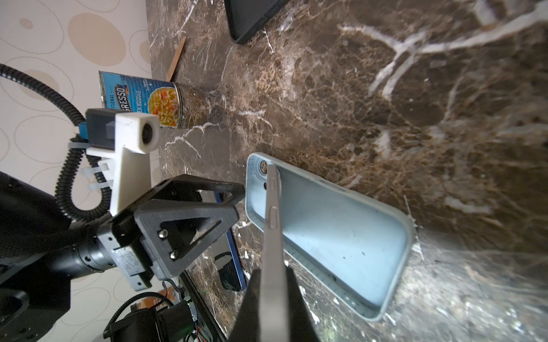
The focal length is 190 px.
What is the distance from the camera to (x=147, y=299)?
0.462m

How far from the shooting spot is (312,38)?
142mm

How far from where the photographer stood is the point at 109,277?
57.6 centimetres

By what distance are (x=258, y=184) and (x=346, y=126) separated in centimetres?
11.1

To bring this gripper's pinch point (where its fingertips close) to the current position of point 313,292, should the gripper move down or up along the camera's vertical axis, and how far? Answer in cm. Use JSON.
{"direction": "down", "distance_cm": 5.1}

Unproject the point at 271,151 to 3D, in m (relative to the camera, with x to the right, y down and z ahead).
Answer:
(-0.003, -0.017, 0.190)

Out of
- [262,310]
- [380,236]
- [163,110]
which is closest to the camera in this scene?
[262,310]

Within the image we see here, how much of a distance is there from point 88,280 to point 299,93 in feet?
2.496

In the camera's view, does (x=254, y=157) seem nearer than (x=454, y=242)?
No

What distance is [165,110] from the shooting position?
34.2 cm

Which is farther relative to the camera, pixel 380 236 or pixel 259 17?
pixel 259 17

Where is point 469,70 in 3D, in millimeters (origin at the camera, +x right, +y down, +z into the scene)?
(87, -42, 86)

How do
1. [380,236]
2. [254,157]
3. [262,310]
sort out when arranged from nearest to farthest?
[262,310] → [380,236] → [254,157]

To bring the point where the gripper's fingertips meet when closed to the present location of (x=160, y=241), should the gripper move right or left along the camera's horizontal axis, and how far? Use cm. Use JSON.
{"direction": "left", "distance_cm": 9.4}

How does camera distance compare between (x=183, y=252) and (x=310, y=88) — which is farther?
(x=183, y=252)

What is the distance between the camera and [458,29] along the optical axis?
3.41 inches

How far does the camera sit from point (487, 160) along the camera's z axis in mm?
85

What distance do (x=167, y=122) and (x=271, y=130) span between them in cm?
26.5

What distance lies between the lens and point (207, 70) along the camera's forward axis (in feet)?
0.884

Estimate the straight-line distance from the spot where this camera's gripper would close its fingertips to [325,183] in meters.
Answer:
0.074

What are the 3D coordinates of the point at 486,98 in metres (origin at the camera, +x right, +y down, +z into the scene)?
(0.092, -0.029, 0.083)

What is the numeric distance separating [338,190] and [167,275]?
0.162 meters

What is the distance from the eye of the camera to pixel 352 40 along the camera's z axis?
121 mm

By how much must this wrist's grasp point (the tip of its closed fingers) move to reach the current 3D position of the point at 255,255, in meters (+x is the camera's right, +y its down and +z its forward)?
(-0.021, 0.047, 0.138)

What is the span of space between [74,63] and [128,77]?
287 millimetres

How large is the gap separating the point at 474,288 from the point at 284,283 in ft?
0.320

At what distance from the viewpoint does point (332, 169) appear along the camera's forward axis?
14.2 cm
